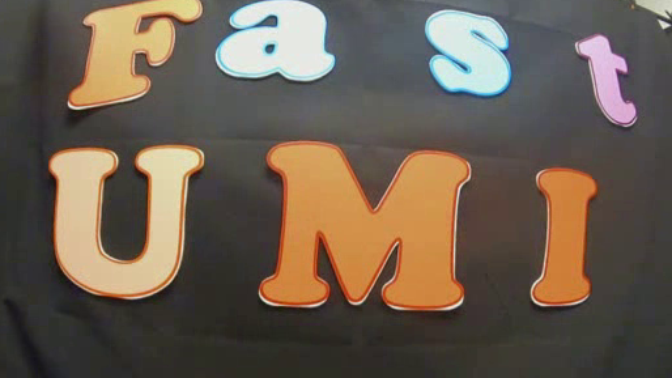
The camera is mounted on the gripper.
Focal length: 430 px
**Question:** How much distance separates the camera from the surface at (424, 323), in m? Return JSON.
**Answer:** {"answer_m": 0.658}

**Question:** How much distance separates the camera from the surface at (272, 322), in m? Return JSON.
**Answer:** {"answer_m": 0.637}

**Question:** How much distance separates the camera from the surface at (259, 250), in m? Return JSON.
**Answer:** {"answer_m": 0.657}

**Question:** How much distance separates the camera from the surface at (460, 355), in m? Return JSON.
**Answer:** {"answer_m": 0.654}

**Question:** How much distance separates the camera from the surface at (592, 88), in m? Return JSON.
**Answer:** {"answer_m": 0.806}

